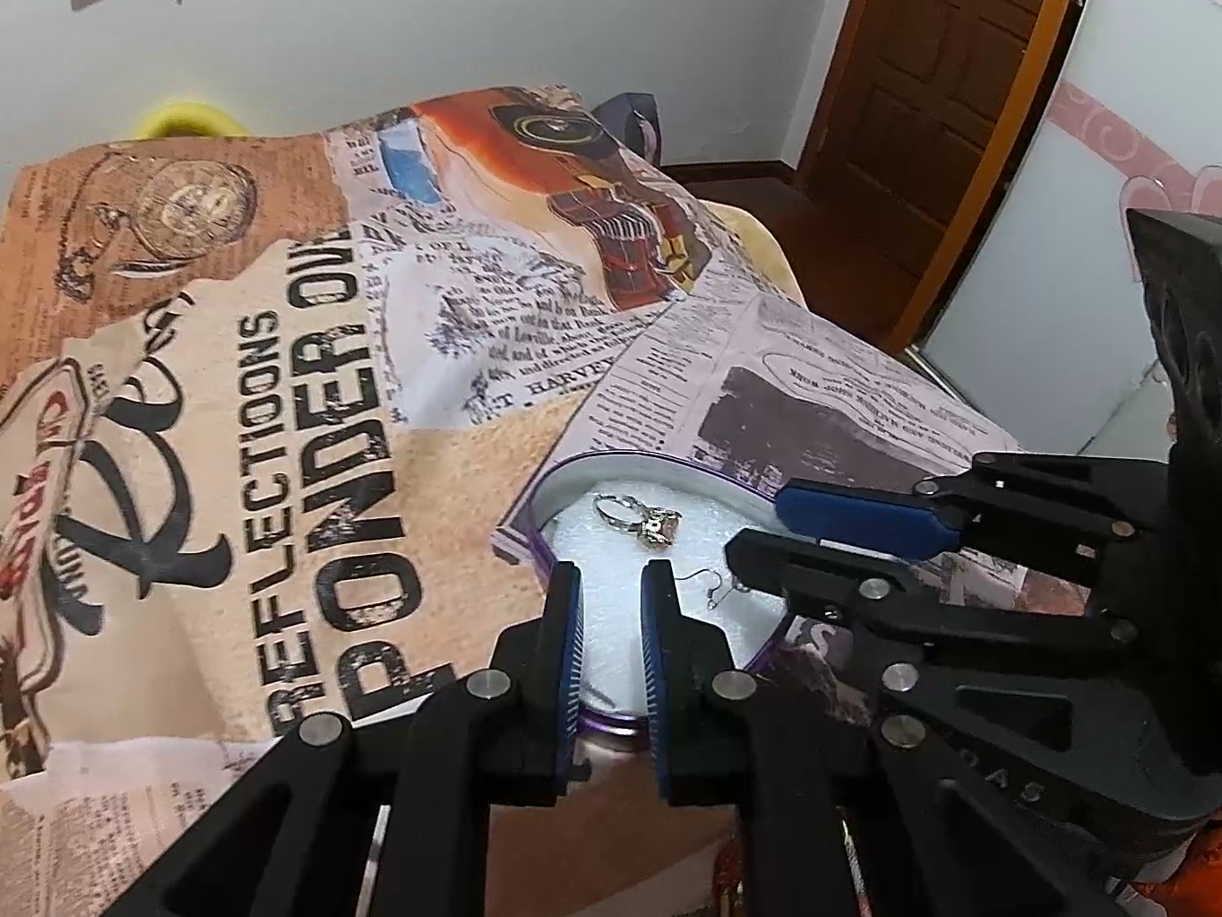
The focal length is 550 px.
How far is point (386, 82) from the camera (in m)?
1.035
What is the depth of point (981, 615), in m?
0.094
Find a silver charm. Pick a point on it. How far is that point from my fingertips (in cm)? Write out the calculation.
Where the fingertips would meet: at (614, 584), depth ≈ 13.1 cm
Silver charm: at (656, 524), depth ≈ 19.5 cm
Forward = object depth − fingertip depth = 19.5 − 13.1 = 6.4 cm
Right of the fingertips ≈ 1.5 cm
Down from the fingertips ≈ -0.5 cm
Straight-line distance = √(forward² + right² + down²) = √(6.4² + 1.5² + (-0.5)²) = 6.6 cm
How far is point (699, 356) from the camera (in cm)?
28.9
